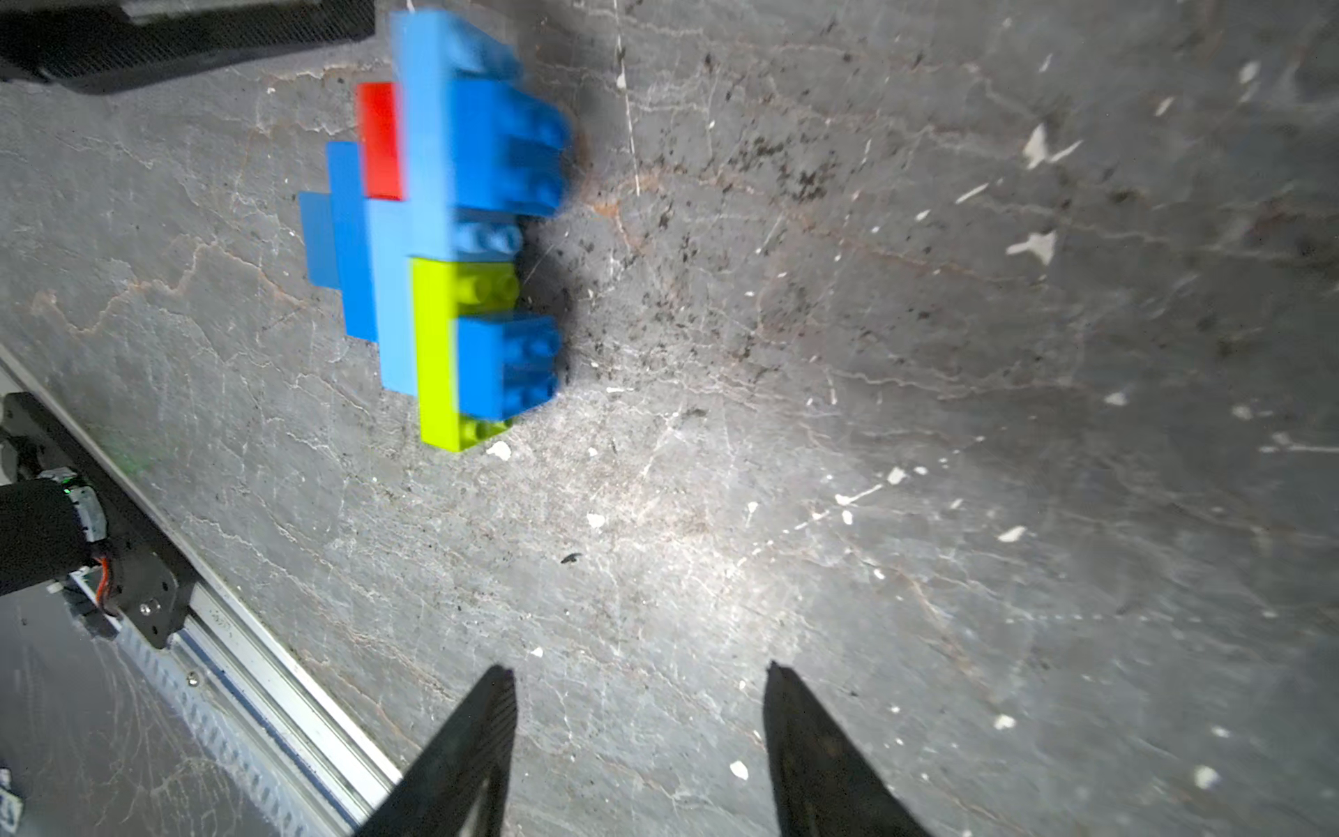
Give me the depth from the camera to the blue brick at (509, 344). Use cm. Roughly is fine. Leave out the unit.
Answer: 15
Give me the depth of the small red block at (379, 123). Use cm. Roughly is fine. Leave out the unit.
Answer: 14
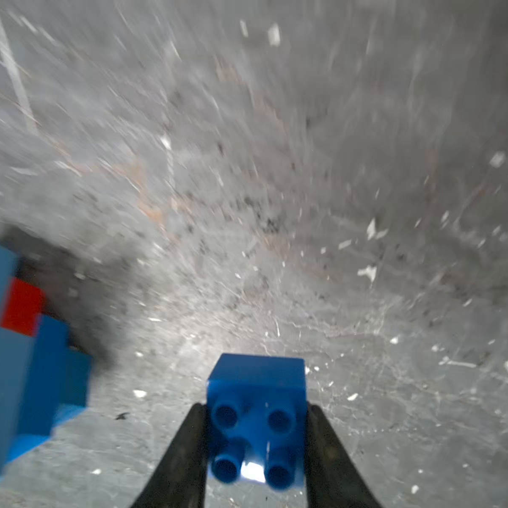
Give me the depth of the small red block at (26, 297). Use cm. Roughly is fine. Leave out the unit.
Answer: 17
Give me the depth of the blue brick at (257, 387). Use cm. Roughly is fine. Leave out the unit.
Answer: 9
